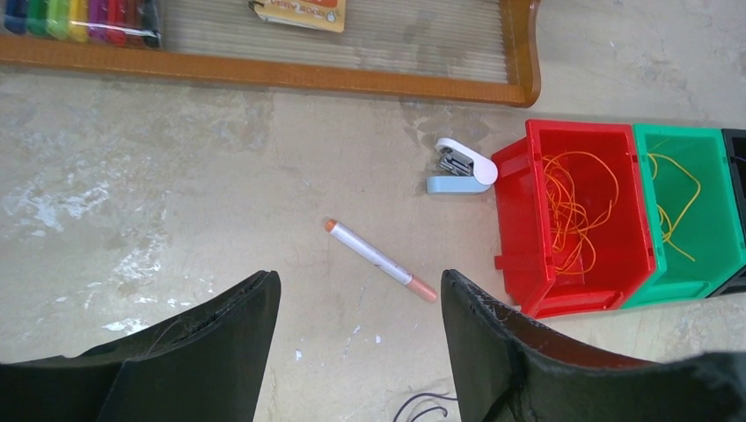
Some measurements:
Say whether the arm needs to shift left or right to align with the green bin near (684, 279).
=> right
Measure the sideways offset of the white stapler from the jaws. Use cm.
=> 10.0 right
I need to know whether the red bin near (524, 261) is less than 40 cm from the hand's fingertips. (yes/no)
=> yes
What's the remaining forward stroke to the green bin near (684, 279) in cm? Digits only.
=> 14.8
how far do the fingers have to go forward to get to the white stapler
Use cm. Digits only.
=> 20.1
